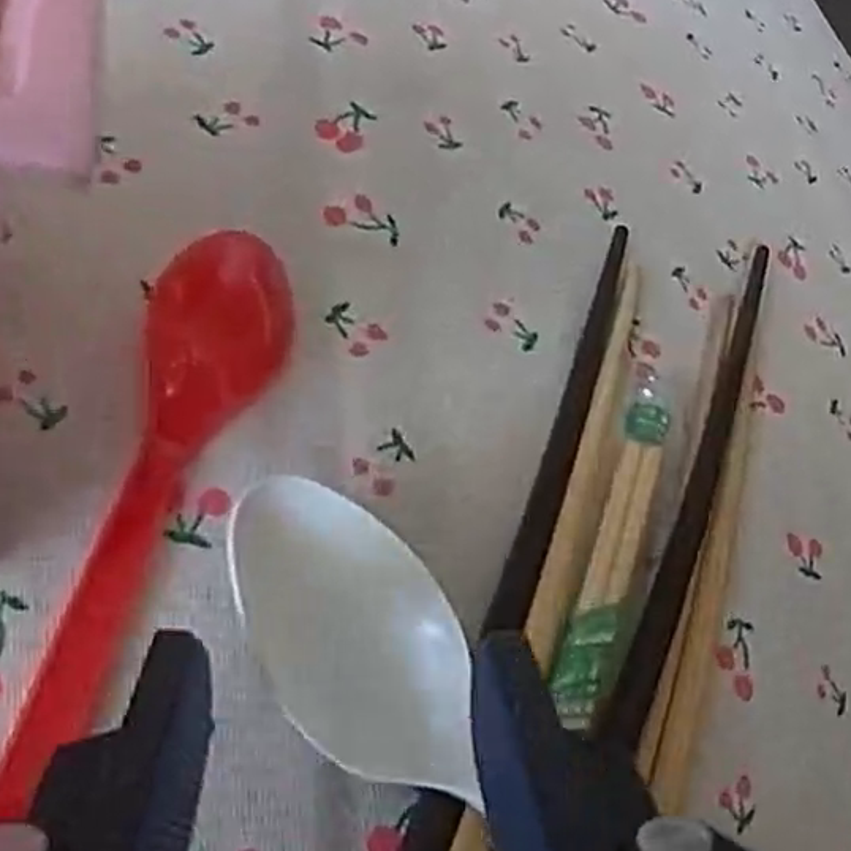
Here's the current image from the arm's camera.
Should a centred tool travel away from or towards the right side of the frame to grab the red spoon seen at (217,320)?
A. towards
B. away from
B.
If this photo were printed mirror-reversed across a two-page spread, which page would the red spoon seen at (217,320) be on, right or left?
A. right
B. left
A.
